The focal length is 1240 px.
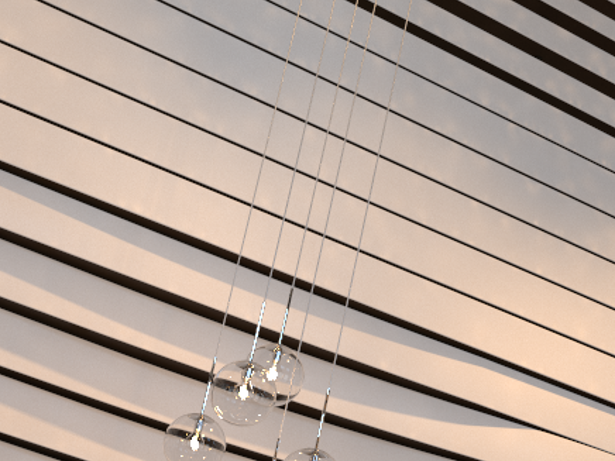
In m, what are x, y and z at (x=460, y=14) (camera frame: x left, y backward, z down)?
(-0.57, -4.79, -0.80)

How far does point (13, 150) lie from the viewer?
12.3 ft

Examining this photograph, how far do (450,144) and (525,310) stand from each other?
0.65m

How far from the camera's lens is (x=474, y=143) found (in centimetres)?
455

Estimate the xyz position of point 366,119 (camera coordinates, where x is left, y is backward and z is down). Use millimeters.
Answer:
(-202, -4362, -376)

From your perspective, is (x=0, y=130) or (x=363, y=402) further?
(x=363, y=402)

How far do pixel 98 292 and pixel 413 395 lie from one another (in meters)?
1.15

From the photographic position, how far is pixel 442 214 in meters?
4.40

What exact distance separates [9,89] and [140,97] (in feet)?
1.34

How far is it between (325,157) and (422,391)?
34.4 inches

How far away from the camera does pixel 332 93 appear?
4.32m

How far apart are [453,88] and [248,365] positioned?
6.00 feet

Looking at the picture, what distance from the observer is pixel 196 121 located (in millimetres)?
4049

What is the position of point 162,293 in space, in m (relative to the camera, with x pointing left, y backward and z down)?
(0.46, -3.95, 0.20)

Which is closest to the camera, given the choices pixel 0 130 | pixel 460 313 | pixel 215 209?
pixel 0 130

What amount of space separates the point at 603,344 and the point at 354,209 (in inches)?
43.9

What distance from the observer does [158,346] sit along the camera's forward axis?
392cm

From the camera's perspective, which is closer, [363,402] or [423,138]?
[363,402]

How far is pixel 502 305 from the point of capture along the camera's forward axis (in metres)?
4.42

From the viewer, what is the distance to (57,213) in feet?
12.4

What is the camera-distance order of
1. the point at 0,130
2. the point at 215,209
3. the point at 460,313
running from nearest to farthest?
the point at 0,130 → the point at 215,209 → the point at 460,313

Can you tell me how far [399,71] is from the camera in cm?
449
